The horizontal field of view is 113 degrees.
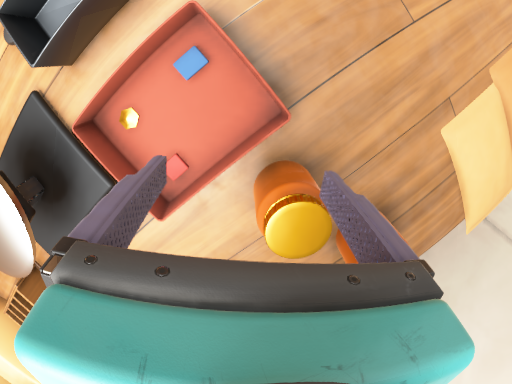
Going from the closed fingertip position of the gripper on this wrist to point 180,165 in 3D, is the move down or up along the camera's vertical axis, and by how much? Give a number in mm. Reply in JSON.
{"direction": "up", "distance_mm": 24}

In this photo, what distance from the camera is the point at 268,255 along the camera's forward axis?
1.442ft

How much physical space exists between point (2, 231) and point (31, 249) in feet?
0.175

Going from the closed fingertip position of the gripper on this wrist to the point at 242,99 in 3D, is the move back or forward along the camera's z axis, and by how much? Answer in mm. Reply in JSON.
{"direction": "forward", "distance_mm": 117}

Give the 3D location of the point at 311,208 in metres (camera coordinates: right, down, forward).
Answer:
(0.058, 0.017, 0.266)

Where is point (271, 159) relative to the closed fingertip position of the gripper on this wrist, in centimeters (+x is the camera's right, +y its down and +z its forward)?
(3.0, -3.4, 15.9)

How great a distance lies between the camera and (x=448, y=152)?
1.233 ft

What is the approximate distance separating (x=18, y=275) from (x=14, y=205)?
13.3cm

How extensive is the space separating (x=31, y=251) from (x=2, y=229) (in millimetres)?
54

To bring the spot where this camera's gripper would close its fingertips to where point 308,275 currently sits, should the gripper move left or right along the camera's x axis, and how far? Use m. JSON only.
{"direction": "right", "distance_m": 0.024}

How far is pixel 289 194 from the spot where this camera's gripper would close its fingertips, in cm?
9.0

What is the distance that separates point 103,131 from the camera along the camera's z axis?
326 millimetres

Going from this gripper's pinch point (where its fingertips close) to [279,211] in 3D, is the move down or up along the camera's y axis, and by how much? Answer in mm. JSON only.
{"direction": "down", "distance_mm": 33}

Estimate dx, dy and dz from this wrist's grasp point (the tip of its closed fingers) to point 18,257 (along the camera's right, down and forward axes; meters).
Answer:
(-0.315, 0.102, 0.031)

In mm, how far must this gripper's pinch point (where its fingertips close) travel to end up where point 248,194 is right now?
181

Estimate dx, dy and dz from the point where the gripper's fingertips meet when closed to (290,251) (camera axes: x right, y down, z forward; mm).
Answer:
(48, 81, 81)

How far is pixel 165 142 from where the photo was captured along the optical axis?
34.2 cm

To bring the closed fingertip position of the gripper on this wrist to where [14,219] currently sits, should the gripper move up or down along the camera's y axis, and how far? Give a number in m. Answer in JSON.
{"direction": "down", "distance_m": 0.046}

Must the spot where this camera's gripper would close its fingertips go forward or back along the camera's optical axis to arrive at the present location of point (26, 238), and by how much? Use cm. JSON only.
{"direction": "forward", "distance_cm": 2.1}

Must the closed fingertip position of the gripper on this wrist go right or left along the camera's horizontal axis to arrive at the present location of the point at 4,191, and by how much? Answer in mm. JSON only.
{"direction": "left", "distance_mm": 289}
